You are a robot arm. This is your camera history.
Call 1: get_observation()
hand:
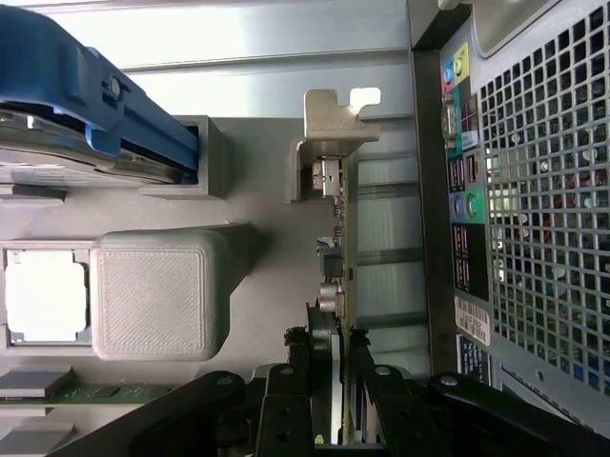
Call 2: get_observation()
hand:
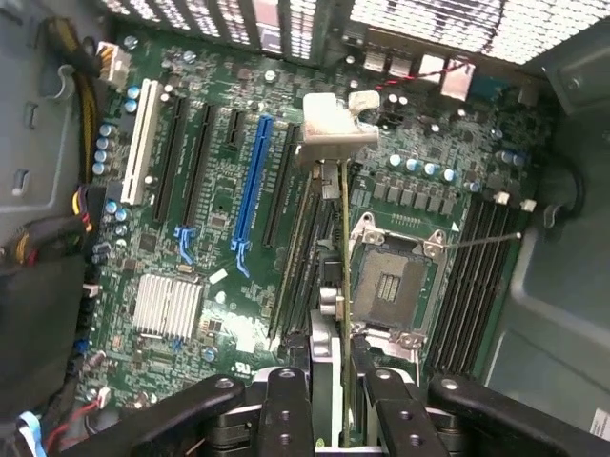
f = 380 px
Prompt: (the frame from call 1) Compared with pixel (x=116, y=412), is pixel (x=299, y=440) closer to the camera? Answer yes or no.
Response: yes

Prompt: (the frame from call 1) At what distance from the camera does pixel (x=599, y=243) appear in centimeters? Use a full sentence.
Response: Pixel (x=599, y=243) sits 10.8cm from the camera.

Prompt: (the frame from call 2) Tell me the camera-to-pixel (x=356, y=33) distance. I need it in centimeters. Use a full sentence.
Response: The distance from the camera to pixel (x=356, y=33) is 24.0cm.

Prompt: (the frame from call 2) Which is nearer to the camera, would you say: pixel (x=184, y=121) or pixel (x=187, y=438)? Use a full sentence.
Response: Of pixel (x=184, y=121) and pixel (x=187, y=438), the camera is closer to pixel (x=187, y=438).

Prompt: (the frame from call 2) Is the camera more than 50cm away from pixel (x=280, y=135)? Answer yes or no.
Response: no

